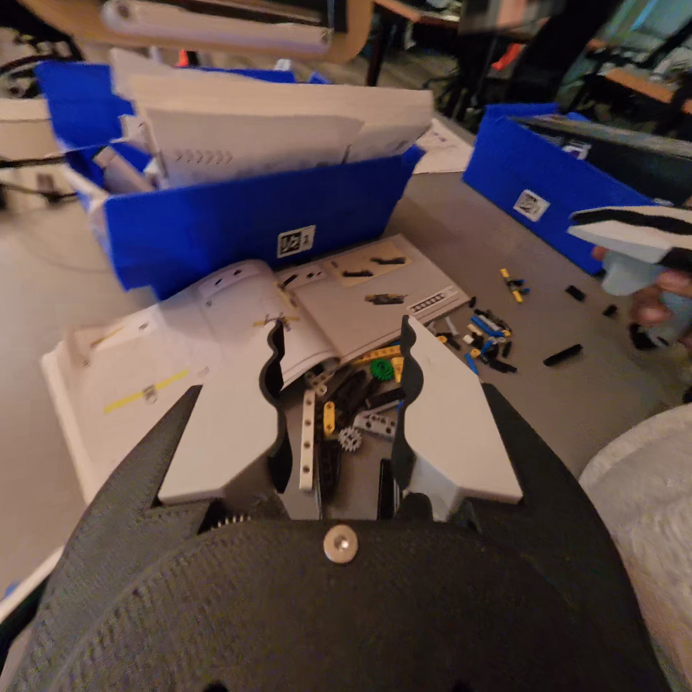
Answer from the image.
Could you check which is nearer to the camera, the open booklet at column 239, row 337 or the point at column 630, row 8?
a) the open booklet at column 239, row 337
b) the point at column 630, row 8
a
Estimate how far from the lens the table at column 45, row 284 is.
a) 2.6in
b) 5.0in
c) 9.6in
c
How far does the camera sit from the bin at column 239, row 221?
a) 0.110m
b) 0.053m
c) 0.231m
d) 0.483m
c
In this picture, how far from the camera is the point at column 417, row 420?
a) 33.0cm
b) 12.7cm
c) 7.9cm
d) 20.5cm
c
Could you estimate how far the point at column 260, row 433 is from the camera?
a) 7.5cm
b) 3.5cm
a
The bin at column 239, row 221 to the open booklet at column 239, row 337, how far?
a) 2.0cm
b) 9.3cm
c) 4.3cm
b
